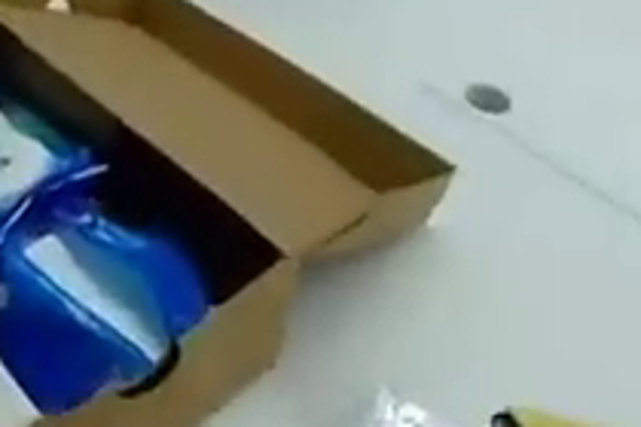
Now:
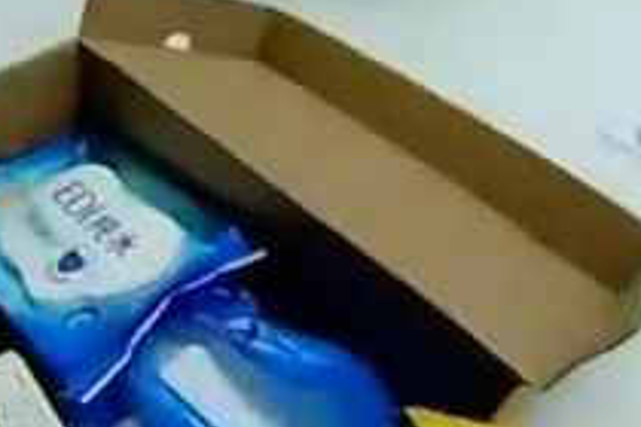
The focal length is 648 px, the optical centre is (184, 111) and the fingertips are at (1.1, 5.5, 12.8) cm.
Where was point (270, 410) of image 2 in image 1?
[101, 277]
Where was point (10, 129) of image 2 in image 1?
out of view
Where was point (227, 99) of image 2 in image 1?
[94, 52]
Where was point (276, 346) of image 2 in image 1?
[110, 234]
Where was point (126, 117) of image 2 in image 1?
[11, 67]
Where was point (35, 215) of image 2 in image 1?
out of view
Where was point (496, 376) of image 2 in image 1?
[265, 253]
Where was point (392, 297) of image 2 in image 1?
[191, 194]
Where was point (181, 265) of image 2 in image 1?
[43, 176]
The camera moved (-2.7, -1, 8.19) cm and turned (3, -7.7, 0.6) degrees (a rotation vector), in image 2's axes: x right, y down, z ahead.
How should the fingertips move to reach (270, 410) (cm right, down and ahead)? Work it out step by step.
Match in image 1: (101, 277)
Lens distortion: too large to triangulate
Depth by eye ~ 20.4 cm
Right of the camera ~ 2.9 cm
Down from the camera ~ 10.2 cm
From the fingertips = (right, down, depth) - fingertips = (2.9, 10.2, 20.4) - (1.1, 5.5, 12.8) = (1.8, 4.7, 7.6) cm
Between the fingers? no
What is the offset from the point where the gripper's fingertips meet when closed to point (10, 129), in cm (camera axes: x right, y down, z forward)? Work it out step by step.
Match in image 1: out of view, so can't triangulate
Depth by eye ~ 35.3 cm
Right of the camera ~ -9.7 cm
Down from the camera ~ 1.0 cm
From the fingertips = (right, down, depth) - fingertips = (-9.7, 1.0, 35.3) - (1.1, 5.5, 12.8) = (-10.8, -4.5, 22.5) cm
Between the fingers? no
